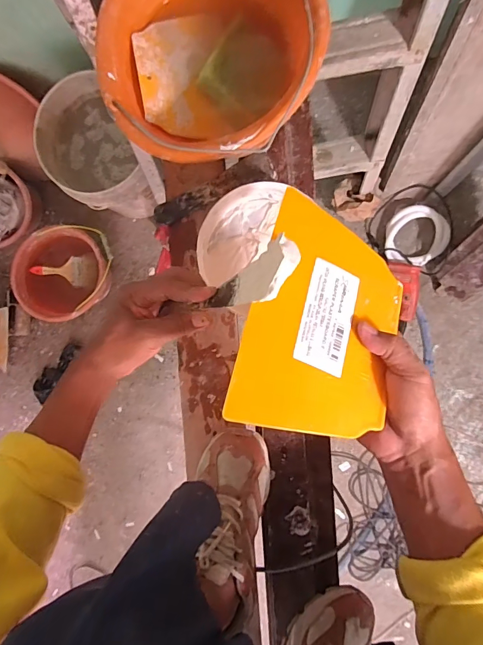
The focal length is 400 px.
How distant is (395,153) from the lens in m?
1.099

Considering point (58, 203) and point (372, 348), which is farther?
point (58, 203)

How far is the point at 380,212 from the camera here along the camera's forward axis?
4.155ft

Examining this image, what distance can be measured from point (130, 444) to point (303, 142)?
1142 mm

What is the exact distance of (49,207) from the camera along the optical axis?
1328 mm

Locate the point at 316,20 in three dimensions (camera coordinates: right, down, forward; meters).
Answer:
(0.073, -0.298, 0.395)

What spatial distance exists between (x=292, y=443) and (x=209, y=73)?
50.6 centimetres

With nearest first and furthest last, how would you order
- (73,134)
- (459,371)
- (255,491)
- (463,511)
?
(463,511), (255,491), (73,134), (459,371)

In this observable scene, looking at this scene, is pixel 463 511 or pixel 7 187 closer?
pixel 463 511

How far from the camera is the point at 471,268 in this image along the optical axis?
1093mm

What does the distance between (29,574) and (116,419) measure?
3.557 ft

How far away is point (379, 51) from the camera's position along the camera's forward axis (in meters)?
0.621

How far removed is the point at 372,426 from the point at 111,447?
1.226m

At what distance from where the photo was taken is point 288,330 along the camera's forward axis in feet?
1.114

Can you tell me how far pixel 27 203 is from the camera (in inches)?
45.77

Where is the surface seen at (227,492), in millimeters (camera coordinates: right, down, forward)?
(-20, 232, 544)

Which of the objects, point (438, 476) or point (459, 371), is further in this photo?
point (459, 371)

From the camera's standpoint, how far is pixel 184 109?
0.490m

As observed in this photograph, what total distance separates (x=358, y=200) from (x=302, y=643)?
0.981 metres

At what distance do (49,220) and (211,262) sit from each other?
104.9cm

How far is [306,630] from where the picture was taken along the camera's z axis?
57.5cm

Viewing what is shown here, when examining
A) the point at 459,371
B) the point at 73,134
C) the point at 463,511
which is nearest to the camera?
the point at 463,511

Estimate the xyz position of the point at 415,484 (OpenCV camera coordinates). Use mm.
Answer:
(154, 144, 365)
